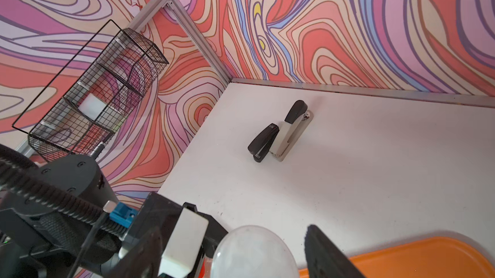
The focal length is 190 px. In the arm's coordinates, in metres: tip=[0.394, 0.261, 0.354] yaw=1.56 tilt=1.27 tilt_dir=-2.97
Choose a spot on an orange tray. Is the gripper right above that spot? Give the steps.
Orange tray: pixel (436, 267)
Going straight down, the gripper lands at: (263, 252)
Offset right in the picture ≈ 0.136 m
Offset up in the picture ≈ 0.026 m, after correcting for the viewing angle (in raw pixels, the point is below the landing spot)
Picture right, in the arm's axes = (cos(yaw), sin(yaw)) = (cos(1.56), sin(1.56)) = (0.011, 1.000)
Picture up, in the arm's axes = (-sin(yaw), cos(yaw)) = (-1.000, 0.011)
Move = offset right * picture right + offset up * picture up = 0.136 * (0.011, 1.000) + 0.026 * (-1.000, 0.011) = (-0.025, 0.136) m
Goal = tip + move = (0.394, 0.261) + (-0.025, 0.136) = (0.369, 0.397) m
Length of the move = sqrt((-0.025)^2 + 0.136^2) = 0.138 m
Lined up (within 0.02 m)? 0.138 >= 0.02, so no
